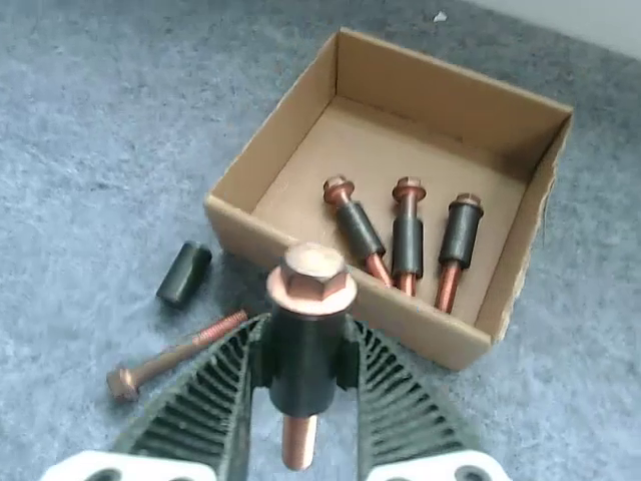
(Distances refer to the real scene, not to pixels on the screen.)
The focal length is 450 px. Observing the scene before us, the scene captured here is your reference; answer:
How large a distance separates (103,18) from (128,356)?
29.2cm

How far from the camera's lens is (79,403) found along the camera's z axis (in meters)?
0.230

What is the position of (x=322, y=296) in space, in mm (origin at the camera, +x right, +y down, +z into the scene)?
(-2, 12, 100)

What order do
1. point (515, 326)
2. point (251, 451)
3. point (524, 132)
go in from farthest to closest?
point (524, 132) > point (515, 326) > point (251, 451)

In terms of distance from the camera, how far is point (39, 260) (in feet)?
0.881

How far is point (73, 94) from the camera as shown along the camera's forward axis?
1.093ft

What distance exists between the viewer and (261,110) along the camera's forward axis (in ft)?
1.074

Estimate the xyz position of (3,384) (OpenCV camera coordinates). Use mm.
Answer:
(-171, 75, 234)

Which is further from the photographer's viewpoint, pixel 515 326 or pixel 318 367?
pixel 515 326

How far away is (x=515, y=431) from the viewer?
226 mm

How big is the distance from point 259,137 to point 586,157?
0.725 feet

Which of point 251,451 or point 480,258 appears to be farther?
point 480,258

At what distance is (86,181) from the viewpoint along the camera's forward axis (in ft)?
0.970

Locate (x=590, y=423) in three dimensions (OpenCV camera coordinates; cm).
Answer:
(13.0, 9.2, 22.7)

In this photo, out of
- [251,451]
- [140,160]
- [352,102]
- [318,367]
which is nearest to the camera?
[318,367]

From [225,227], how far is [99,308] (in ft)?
0.291

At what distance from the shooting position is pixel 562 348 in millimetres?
246

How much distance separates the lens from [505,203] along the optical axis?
288mm

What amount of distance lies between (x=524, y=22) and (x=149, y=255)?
1.135 ft

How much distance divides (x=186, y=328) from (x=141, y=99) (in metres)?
0.182

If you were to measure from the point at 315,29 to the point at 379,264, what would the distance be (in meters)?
0.223

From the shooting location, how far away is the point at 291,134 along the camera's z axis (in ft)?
0.954
